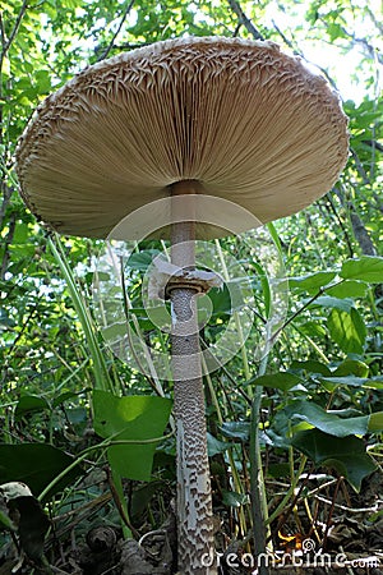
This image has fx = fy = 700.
- Do you know how wide the green plant stalk located at (83, 320) is? In millimetres, please. Answer in a sentence.
- Edge to edge, the green plant stalk located at (83, 320) spans 7 mm.
- Can you estimate how wide the green leaf located at (130, 428) actually is? In millimetres, please. Answer in a sentence.
- The width across the green leaf located at (130, 428) works out to 51 mm.
- Figure out the length of the mushroom cap. In millimetres, please. Answer in a sentence.
- The estimate for the length of the mushroom cap is 219 mm.
- Camera-to-green leaf located at (130, 428) range? In millimetres, please. Answer in a sentence.
- The green leaf located at (130, 428) is at a depth of 423 mm.
